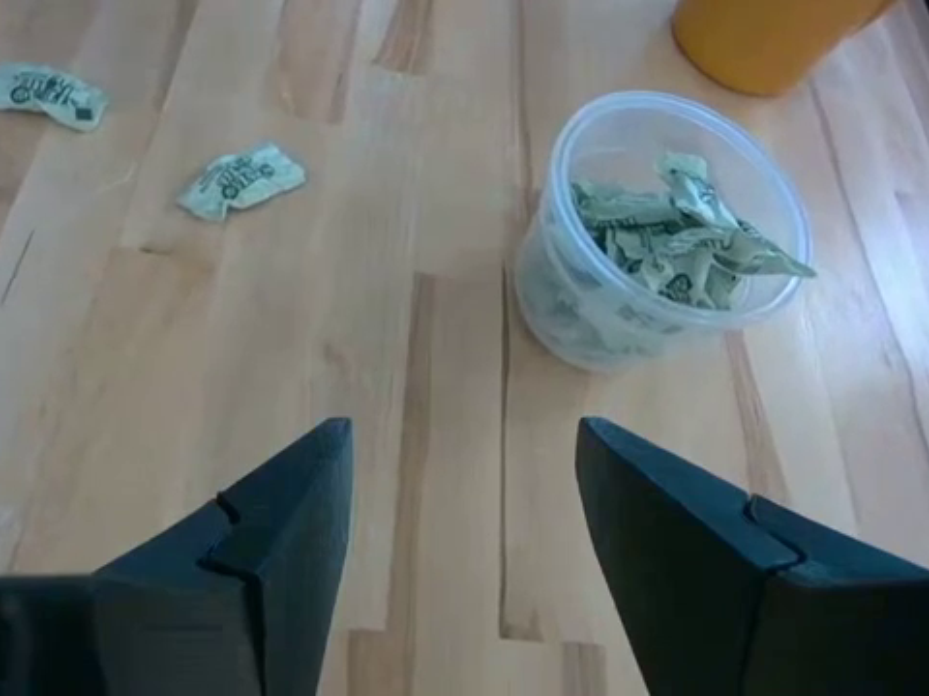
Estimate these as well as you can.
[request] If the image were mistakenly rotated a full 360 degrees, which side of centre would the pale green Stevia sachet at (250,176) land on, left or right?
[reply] left
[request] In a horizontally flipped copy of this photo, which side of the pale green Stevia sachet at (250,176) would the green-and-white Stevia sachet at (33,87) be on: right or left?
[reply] right
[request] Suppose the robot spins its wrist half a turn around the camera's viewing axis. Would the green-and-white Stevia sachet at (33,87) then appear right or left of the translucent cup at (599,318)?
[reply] right
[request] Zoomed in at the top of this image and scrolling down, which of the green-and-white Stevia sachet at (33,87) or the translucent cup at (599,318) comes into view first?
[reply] the green-and-white Stevia sachet
